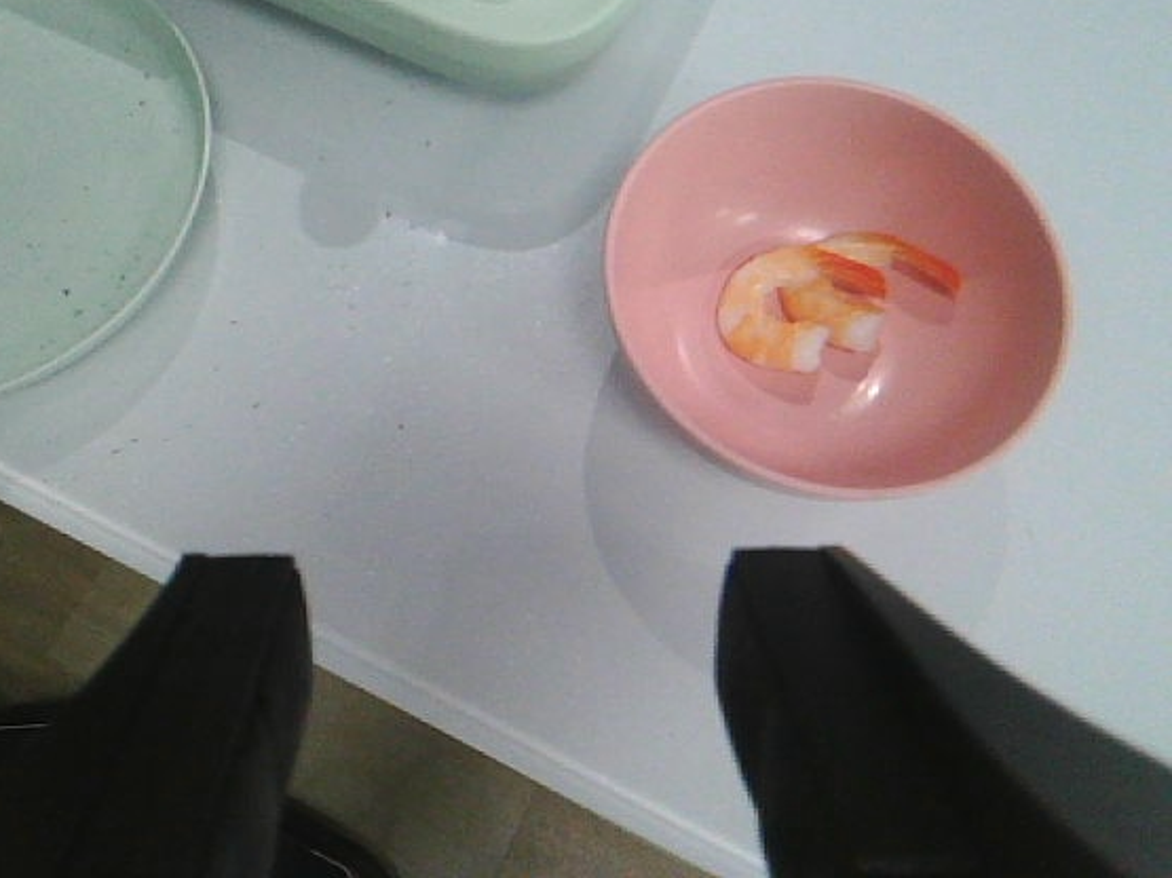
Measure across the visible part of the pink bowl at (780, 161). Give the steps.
True size ≈ 13.1 cm
Edges: (674, 124), (998, 448)
Size in the image = sqrt((998 - 674)^2 + (448 - 124)^2) = 458 px
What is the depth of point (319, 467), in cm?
33.7
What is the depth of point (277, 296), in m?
0.358
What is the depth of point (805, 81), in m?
0.325
